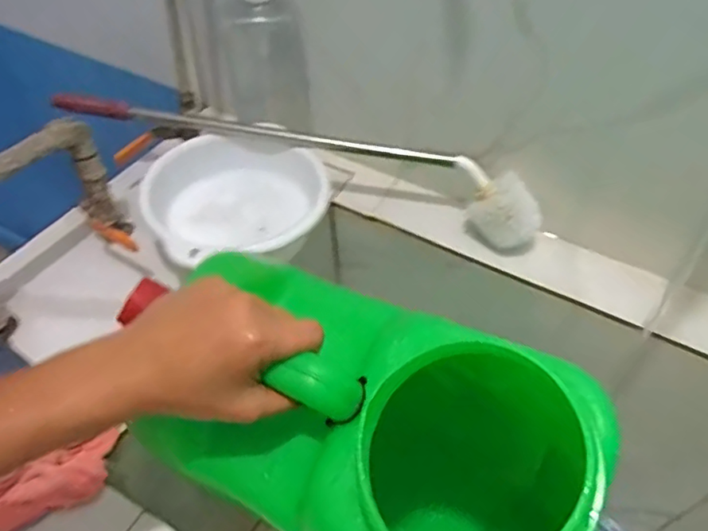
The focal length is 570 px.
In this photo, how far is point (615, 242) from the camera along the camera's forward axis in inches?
26.27

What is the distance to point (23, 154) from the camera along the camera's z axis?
52.5 cm

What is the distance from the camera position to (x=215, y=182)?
0.689 m

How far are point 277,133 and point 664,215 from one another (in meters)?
0.448

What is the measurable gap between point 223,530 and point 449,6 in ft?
2.350

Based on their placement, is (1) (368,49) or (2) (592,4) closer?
(2) (592,4)

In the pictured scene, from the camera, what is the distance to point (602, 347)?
656 mm

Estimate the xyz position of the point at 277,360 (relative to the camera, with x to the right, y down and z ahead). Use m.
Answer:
(-0.042, 0.052, 0.313)

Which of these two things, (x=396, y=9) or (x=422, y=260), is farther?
(x=422, y=260)

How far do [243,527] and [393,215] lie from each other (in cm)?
48.7

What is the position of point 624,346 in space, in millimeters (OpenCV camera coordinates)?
(307, 93, 646)

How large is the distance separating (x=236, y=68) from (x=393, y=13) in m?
0.222

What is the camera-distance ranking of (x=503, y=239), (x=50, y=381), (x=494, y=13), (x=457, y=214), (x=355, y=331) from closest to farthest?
(x=50, y=381)
(x=355, y=331)
(x=494, y=13)
(x=503, y=239)
(x=457, y=214)

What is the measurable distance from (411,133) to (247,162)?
0.662ft

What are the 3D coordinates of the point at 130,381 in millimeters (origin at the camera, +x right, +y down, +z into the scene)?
(-120, 62, 304)

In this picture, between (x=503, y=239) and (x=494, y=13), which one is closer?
(x=494, y=13)

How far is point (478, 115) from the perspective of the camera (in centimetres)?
64.0

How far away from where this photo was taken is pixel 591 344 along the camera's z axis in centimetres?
66.1

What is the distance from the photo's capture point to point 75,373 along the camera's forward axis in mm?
312

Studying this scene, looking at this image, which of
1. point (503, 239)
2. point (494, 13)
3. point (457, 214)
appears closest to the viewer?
point (494, 13)

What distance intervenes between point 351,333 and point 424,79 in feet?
1.265

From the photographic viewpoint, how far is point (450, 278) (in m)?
0.732

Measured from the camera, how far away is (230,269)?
1.313 feet
